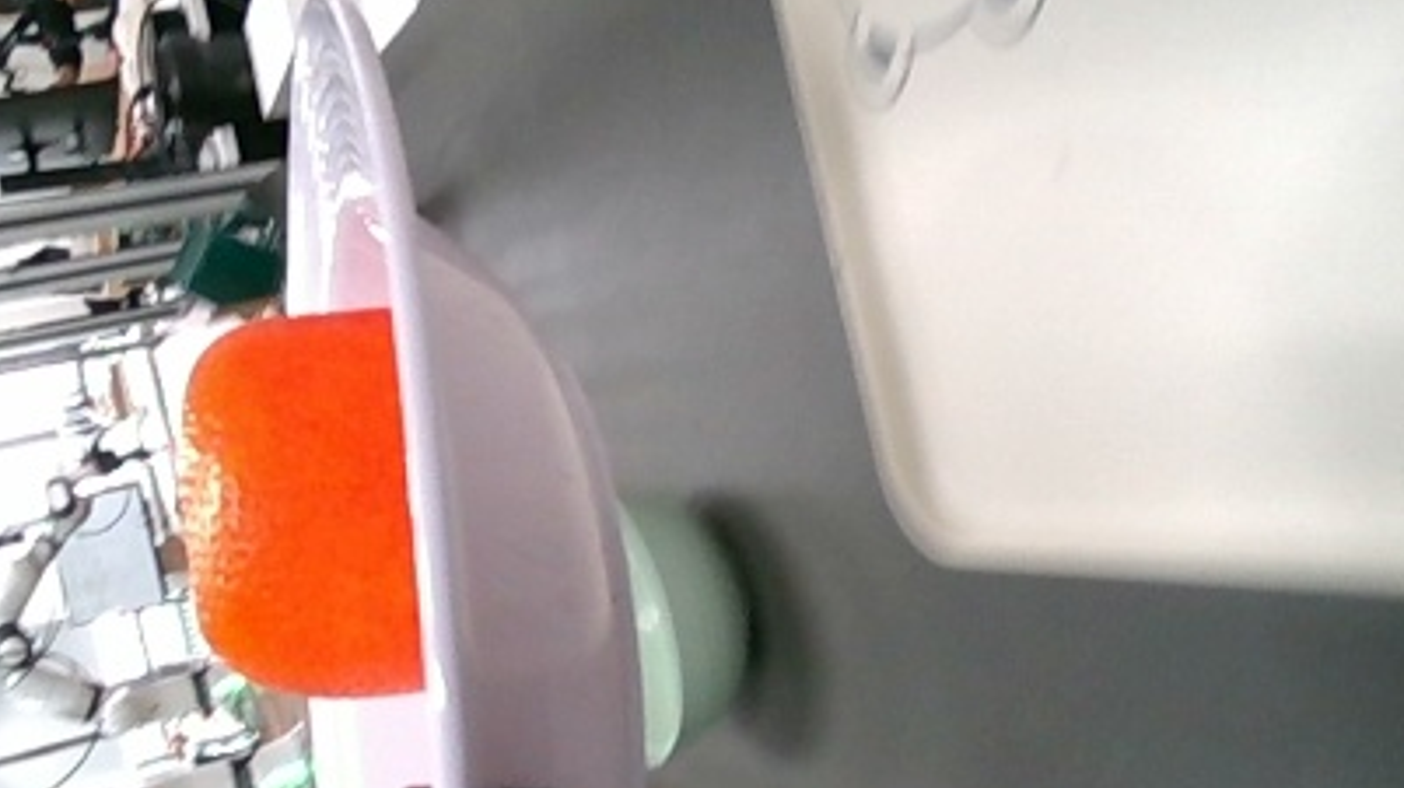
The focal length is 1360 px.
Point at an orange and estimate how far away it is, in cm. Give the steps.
Location: (302, 502)
Edges: (279, 316), (312, 696)
Size in the image = sqrt((312 - 279)**2 + (696 - 316)**2) = 381 px
Physical size ~ 5.6 cm
Depth = focal length * physical size / size in the image = 1360 * 5.6 / 381 = 20.0 cm
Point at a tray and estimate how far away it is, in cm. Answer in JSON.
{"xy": [1237, 92], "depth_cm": 32.3}
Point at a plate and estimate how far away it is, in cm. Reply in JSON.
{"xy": [498, 544], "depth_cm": 14.8}
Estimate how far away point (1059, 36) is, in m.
0.374
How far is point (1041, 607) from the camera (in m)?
0.436
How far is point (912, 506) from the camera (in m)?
0.470
